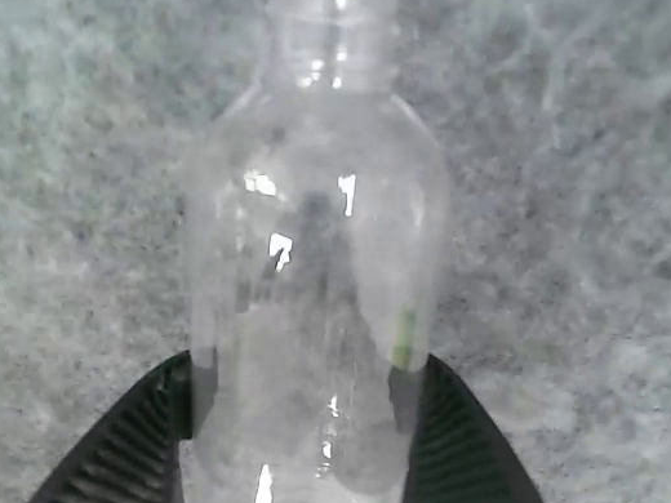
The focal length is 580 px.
The depth of the surface at (422, 473) is 9.3cm.
Seen from the camera, the surface at (289, 90) lies at a depth of 10.4cm.
In this image, the depth of the surface at (351, 185) is roughly 10.7cm.
From the surface at (5, 26) to the surface at (422, 473) it is 10.8cm.
In this image, the depth of the surface at (509, 74) is roughly 11.2cm.
The surface at (235, 111) lies at roughly 10.8cm from the camera.
